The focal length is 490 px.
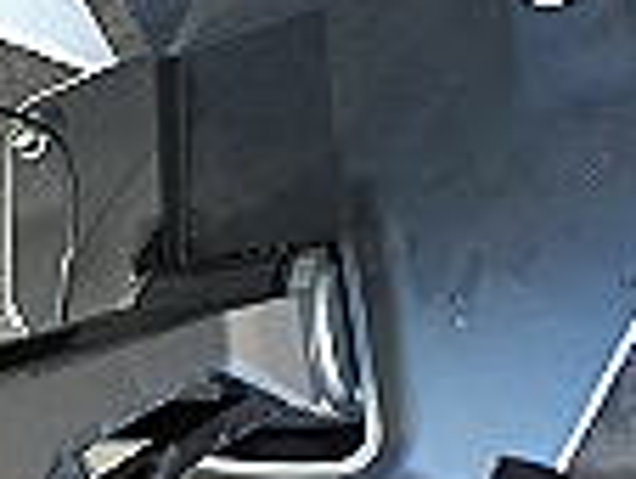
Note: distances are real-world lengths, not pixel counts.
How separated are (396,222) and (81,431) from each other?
302 millimetres

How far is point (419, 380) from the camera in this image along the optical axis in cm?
39.5

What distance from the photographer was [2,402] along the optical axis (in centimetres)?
13.5

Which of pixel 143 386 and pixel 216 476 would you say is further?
pixel 216 476

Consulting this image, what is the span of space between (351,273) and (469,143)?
0.451 feet

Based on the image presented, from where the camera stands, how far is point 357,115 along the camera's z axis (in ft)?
1.42

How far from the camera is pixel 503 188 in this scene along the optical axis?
1.284 ft

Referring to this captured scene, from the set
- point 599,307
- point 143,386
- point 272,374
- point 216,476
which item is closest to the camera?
point 143,386

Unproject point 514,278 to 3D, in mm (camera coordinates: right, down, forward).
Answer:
(143, 29, 383)

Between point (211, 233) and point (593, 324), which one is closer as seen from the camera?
point (593, 324)

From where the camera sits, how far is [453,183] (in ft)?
1.32

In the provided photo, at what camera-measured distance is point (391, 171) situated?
41.8 cm

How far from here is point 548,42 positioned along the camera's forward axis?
39.2 centimetres

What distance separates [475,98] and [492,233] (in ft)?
0.35

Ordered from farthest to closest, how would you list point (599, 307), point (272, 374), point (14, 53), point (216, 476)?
1. point (14, 53)
2. point (216, 476)
3. point (599, 307)
4. point (272, 374)

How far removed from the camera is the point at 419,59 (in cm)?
42.1

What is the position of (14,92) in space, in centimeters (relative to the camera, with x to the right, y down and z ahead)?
(-57.4, -27.9, 86.2)

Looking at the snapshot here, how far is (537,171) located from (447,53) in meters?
0.12

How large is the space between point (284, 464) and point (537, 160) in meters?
0.30

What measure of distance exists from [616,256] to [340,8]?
0.30m

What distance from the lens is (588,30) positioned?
38.4 cm

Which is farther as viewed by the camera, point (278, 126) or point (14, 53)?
point (14, 53)

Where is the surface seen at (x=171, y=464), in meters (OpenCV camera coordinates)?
(-0.066, 0.103, 0.216)
